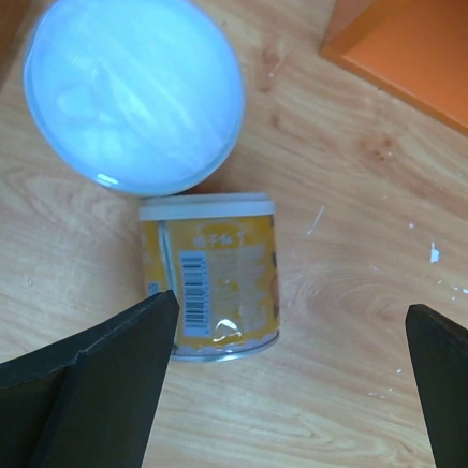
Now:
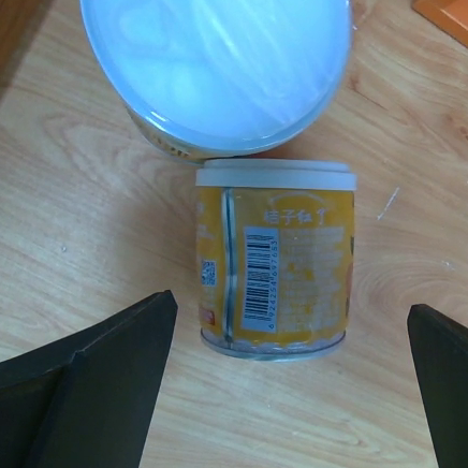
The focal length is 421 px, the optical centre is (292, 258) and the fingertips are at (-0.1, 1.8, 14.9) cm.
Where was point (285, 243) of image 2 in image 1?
[213, 262]
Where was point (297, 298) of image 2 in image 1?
[227, 307]
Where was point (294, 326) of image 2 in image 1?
[227, 331]
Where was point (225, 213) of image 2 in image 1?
[162, 241]
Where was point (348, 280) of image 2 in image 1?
[273, 289]
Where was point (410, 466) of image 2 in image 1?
[361, 452]
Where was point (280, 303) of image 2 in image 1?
[213, 312]
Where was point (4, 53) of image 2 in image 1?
out of view
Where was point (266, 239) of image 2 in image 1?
[197, 260]
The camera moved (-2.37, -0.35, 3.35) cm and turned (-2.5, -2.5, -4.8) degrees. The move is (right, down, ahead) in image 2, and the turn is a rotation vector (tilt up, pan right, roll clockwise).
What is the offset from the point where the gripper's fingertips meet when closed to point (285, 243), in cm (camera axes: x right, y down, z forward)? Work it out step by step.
Match in image 1: (213, 262)
Lens distortion: small
With the camera's turn undone = (213, 262) rotated by (2.5, 2.5, 4.8) degrees = (233, 238)
Shift in x = 233 - 285 = -52 px
Pixels from centre = 233 - 292 = -59 px
Depth = (focal length * move right - pixels from centre * move ahead) / shift = (421 * (-2.37) - (-59) * 3.35) / (-52) = (-997.77 - (-197.65)) / (-52) = -800.12 / (-52) = 15.4 cm
Right of the camera = (x - centre x) * depth / focal length = (285 - 292) * 15.4 / 421 = -0.3 cm
Down from the camera = (y - centre y) * depth / focal length = (243 - 258) * 15.4 / 421 = -0.5 cm
From the fingertips = (right, down, depth) - fingertips = (-0.3, -0.5, 15.4) - (-0.1, 1.8, 14.9) = (-0.2, -2.3, 0.5) cm
Between the fingers? no
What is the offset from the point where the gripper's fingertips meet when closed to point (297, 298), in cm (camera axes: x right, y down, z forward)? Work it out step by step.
Match in image 1: (227, 307)
Lens distortion: small
With the camera's turn undone = (227, 307) rotated by (2.5, 2.5, 4.8) degrees = (243, 283)
Shift in x = 243 - 297 = -54 px
Pixels from centre = 243 - 292 = -49 px
Depth = (focal length * move right - pixels from centre * move ahead) / shift = (421 * (-2.37) - (-49) * 3.35) / (-54) = (-997.77 - (-164.15)) / (-54) = -833.62 / (-54) = 15.4 cm
Right of the camera = (x - centre x) * depth / focal length = (297 - 292) * 15.4 / 421 = 0.2 cm
Down from the camera = (y - centre y) * depth / focal length = (298 - 258) * 15.4 / 421 = 1.5 cm
From the fingertips = (right, down, depth) - fingertips = (0.2, 1.5, 15.4) - (-0.1, 1.8, 14.9) = (0.3, -0.3, 0.5) cm
Between the fingers? maybe
